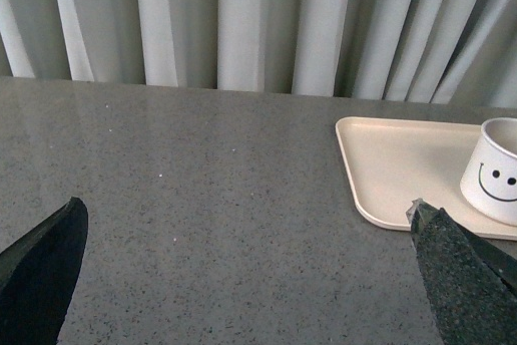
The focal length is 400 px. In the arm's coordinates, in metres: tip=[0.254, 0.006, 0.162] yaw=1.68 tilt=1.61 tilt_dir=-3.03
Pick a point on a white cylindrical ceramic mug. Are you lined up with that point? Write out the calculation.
White cylindrical ceramic mug: at (496, 179)
Going straight down, the gripper lands: below the image
Offset right in the image ≈ 0.295 m
Offset up in the image ≈ 0.263 m
Image right, in the arm's axes = (cos(yaw), sin(yaw)) = (cos(1.68), sin(1.68)) = (-0.109, 0.994)
Image up, in the arm's axes = (-sin(yaw), cos(yaw)) = (-0.994, -0.109)
Move = offset right · image right + offset up · image up = 0.295 · (-0.109, 0.994) + 0.263 · (-0.994, -0.109) = (-0.294, 0.265) m
Goal = tip + move = (0.254, 0.006) + (-0.294, 0.265) = (-0.040, 0.271) m
Length of the move = √((-0.294)² + 0.265²) = 0.396 m
Lined up (within 0.02 m)? 0.396 ≥ 0.02, so no
